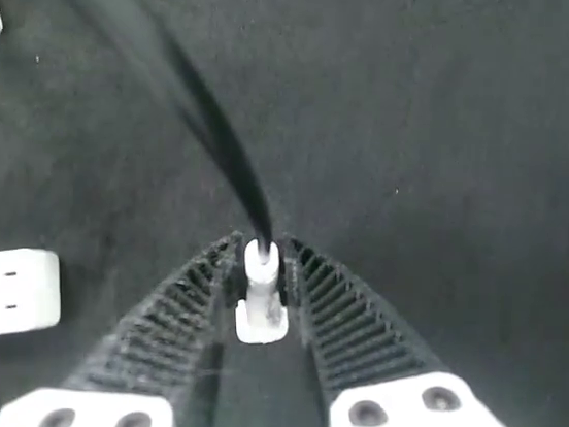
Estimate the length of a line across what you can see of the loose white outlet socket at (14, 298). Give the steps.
True span ≈ 2.9 cm
Edge pixels: (14, 250), (14, 332)
Apparent span = 332 - 250 = 82 px
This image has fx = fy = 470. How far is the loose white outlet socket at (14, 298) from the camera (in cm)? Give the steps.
Distance = focal length * true span / apparent span = 470 * 2.9 / 82 = 16.6 cm
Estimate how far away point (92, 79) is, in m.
0.208
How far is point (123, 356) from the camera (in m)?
0.086
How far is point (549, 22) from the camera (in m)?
0.216
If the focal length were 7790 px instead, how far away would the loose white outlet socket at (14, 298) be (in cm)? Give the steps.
Distance = focal length * true span / apparent span = 7790 * 2.9 / 82 = 275.5 cm
